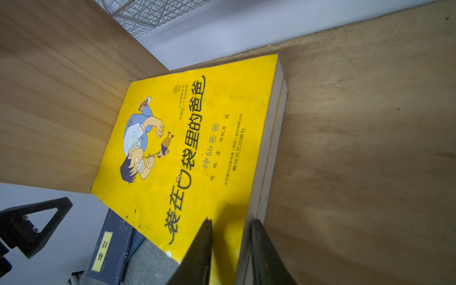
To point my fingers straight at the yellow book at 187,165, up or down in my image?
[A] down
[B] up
[B] up
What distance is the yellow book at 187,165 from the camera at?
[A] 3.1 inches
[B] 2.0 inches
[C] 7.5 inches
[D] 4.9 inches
[D] 4.9 inches
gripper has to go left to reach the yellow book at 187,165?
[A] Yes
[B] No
[A] Yes
